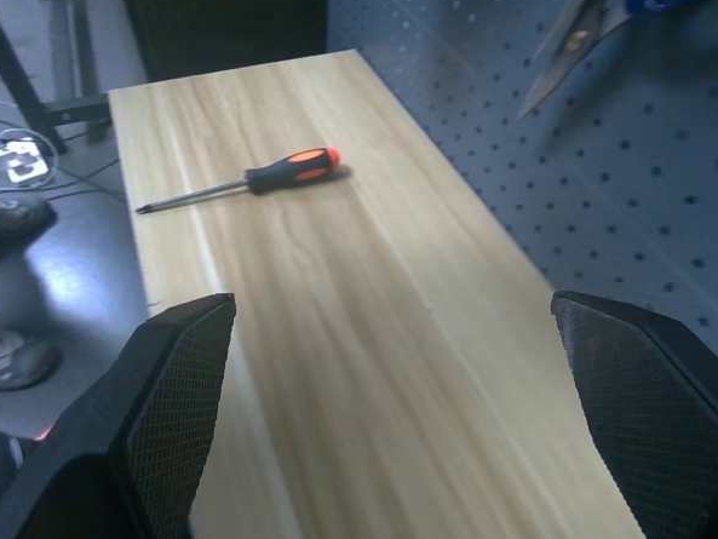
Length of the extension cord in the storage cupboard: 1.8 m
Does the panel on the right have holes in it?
Yes, rows of small holes.
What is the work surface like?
It's a light wooden tabletop with visible grain.
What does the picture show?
A gripper's two dark jaws reach over a wooden workbench where a black and orange screwdriver lies, beside a pegboard with scissors hanging in front of it.
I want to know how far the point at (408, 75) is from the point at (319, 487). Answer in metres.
0.433 metres
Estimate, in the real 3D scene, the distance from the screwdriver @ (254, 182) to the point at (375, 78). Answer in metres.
0.253 metres
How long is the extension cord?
1.8 m
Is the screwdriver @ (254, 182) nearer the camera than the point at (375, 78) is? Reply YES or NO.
YES
